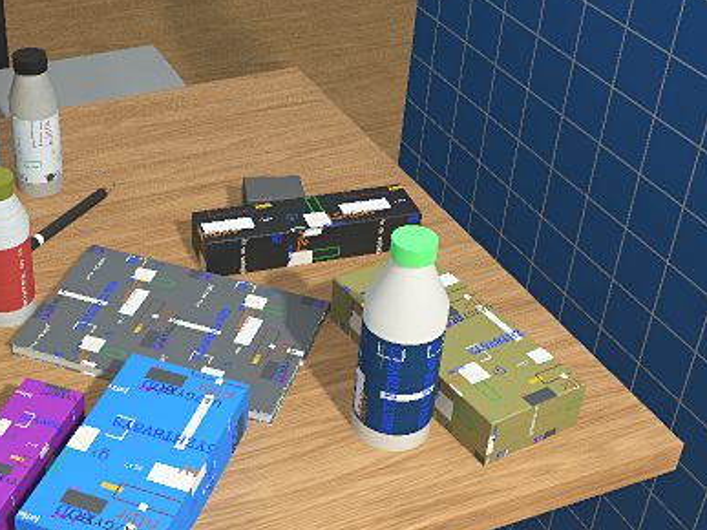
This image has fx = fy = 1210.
<question>i need the depth for the book at 174,324
(in cm) No need to be exact.</question>
<answer>94</answer>
<question>Is the point at 278,339 farther from the camera than the point at 55,402? Write 1 for yes and 0 for no.</question>
<answer>1</answer>
<question>Is it more than 40cm from the camera to the box at 481,371? Write 1 for yes and 0 for no.</question>
<answer>1</answer>
<question>If I'm looking through this camera, how far away is the point at 450,295? (in cm) No need to be exact.</question>
<answer>95</answer>
<question>From the camera, how far is the point at 196,417? (in cm) No need to be exact.</question>
<answer>81</answer>
<question>does the camera sit more than 40cm from the point at 457,392
Write 1 for yes and 0 for no.</question>
<answer>1</answer>
<question>From this vantage point, how far off is the point at 22,165? (in cm) No need to be exact.</question>
<answer>107</answer>
